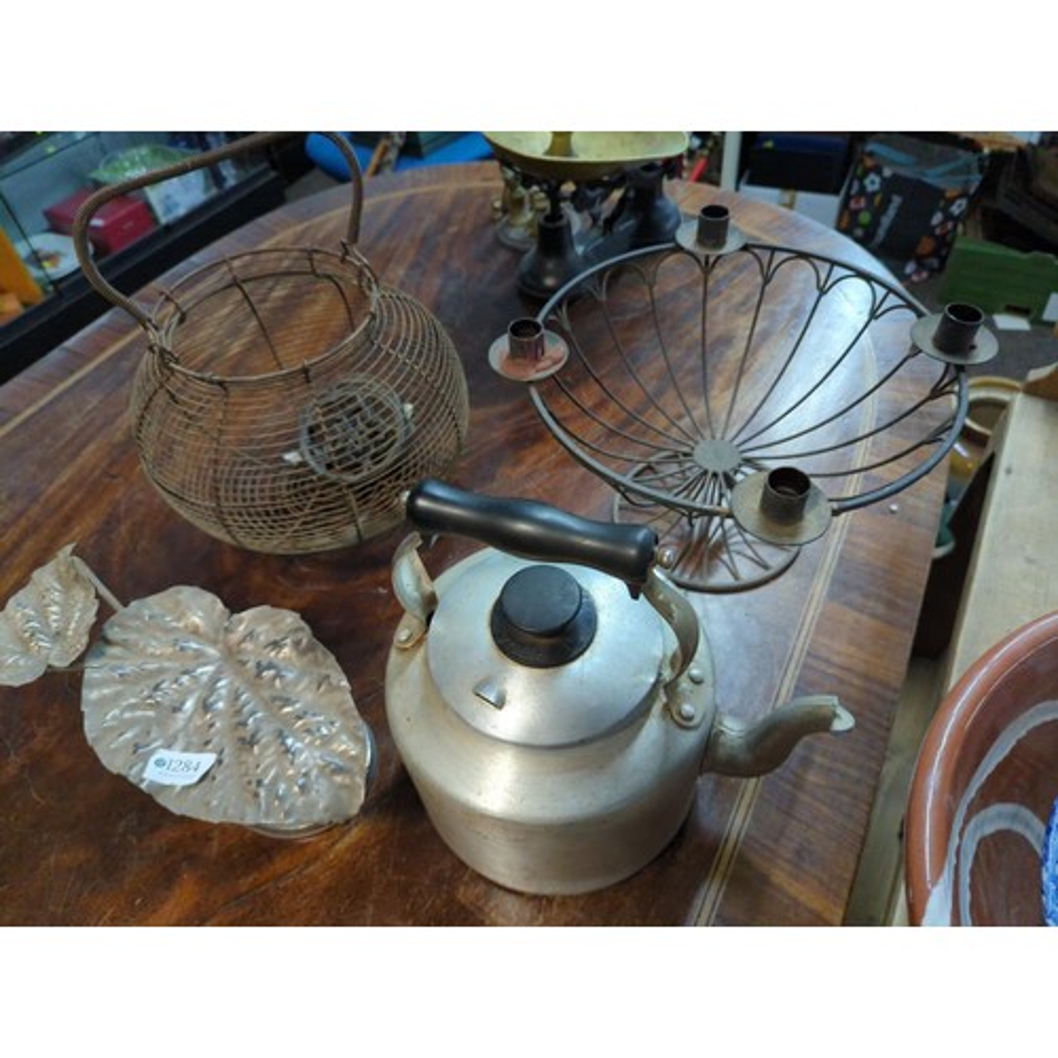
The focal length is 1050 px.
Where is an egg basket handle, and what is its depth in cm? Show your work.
Location: (185, 170)
Endpoints: (75, 244), (354, 151)
Size in pixels = sqrt((354 - 75)**2 + (244 - 151)**2) = 294 px
Physical size ~ 19.7 cm
Depth = focal length * physical size / size in pixels = 1050 * 19.7 / 294 = 70.4 cm
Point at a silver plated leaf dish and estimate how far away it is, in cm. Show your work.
Location: (227, 714)
Endpoints: (94, 646), (365, 786)
Size in pixels = sqrt((365 - 94)**2 + (786 - 646)**2) = 305 px
Physical size ~ 18.7 cm
Depth = focal length * physical size / size in pixels = 1050 * 18.7 / 305 = 64.4 cm
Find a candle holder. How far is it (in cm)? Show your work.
Location: (750, 392)
Endpoints: (530, 388), (965, 400)
Size in pixels = sqrt((965 - 530)**2 + (400 - 388)**2) = 435 px
Physical size ~ 38.9 cm
Depth = focal length * physical size / size in pixels = 1050 * 38.9 / 435 = 93.9 cm
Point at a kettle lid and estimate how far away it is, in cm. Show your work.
Location: (542, 650)
Endpoints: (430, 625), (659, 673)
Size in pixels = sqrt((659 - 430)**2 + (673 - 625)**2) = 234 px
Physical size ~ 13.0 cm
Depth = focal length * physical size / size in pixels = 1050 * 13.0 / 234 = 58.3 cm
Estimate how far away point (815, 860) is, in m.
0.666
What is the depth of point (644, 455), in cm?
91.4
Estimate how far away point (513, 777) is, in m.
0.579
